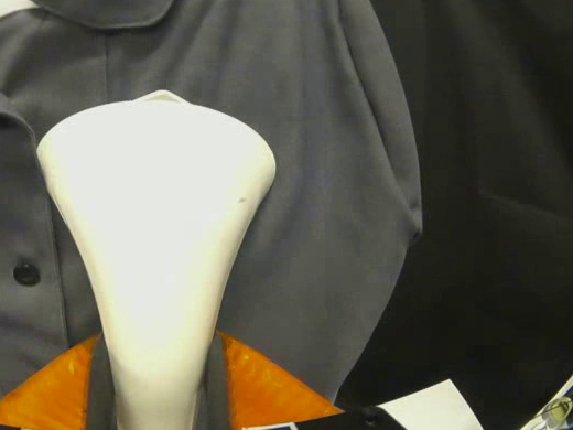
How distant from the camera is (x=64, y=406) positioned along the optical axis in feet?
0.241

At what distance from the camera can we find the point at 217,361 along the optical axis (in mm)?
117

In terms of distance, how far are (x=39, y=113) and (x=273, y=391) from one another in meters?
0.168

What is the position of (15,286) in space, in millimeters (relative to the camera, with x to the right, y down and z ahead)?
(-139, 48, 149)

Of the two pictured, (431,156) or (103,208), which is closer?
(103,208)

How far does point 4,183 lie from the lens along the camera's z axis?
136 millimetres

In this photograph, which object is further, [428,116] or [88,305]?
[428,116]

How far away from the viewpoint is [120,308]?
0.378 ft

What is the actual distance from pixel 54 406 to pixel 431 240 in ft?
3.606

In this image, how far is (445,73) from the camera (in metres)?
0.924

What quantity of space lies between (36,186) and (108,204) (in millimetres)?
60

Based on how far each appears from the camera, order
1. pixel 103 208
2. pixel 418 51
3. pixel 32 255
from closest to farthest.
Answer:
pixel 103 208 → pixel 32 255 → pixel 418 51

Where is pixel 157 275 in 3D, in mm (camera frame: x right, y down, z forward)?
(-45, 25, 120)

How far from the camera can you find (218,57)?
6.45 inches

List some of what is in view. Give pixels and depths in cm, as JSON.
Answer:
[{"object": "steamer", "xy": [153, 222], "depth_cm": 12.2}]

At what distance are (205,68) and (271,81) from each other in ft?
0.115

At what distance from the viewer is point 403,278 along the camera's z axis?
1.116m

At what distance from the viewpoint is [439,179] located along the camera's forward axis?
1.007m
